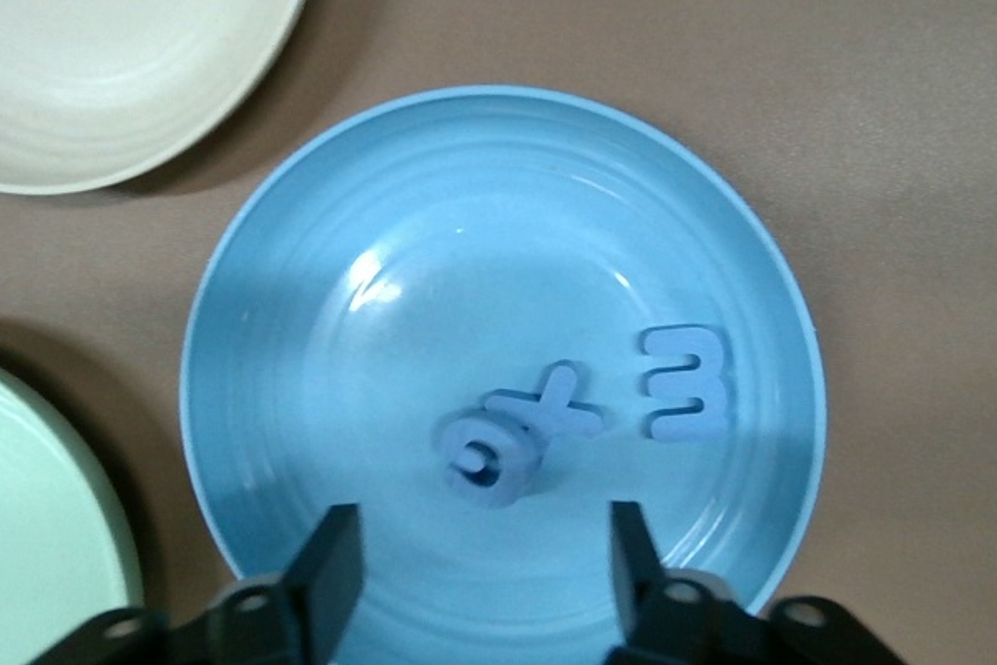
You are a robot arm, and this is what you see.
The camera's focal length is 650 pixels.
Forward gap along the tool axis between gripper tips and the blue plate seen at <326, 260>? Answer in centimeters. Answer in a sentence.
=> The along-axis distance from the fingertips to the blue plate seen at <326, 260> works out to 5.9 centimeters.
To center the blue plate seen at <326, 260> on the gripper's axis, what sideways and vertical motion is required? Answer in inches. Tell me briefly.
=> It's 2.2 inches left and 2.5 inches up.
